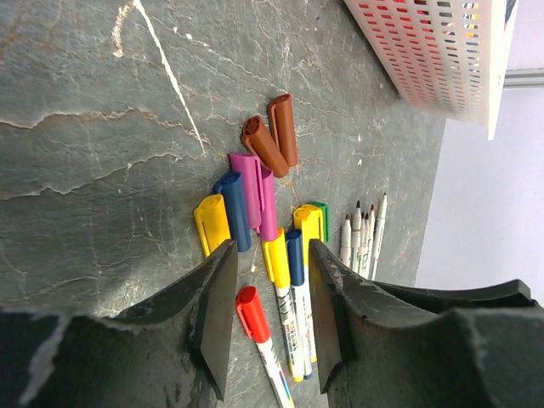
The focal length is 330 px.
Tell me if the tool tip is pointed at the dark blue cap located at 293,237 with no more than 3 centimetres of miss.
Nope.
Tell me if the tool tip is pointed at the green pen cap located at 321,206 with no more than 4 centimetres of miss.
Nope.
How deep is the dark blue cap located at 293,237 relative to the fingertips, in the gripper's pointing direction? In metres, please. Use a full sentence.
Looking down the gripper's axis, the fingertips are behind the dark blue cap located at 293,237 by 0.043 metres.
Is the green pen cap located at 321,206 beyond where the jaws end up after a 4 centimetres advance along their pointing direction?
Yep.
